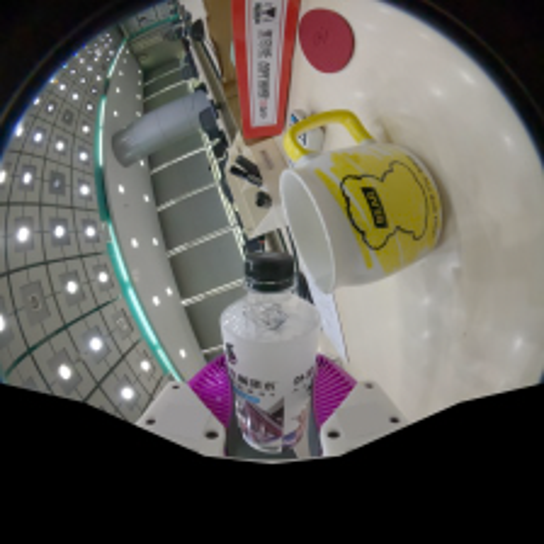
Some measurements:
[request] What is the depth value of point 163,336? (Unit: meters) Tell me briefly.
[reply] About 3.57 meters from the camera.
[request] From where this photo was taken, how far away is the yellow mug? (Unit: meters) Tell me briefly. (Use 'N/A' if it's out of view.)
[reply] Roughly 0.09 meters.
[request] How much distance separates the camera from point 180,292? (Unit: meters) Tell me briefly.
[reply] Roughly 5.12 meters from the viewpoint.
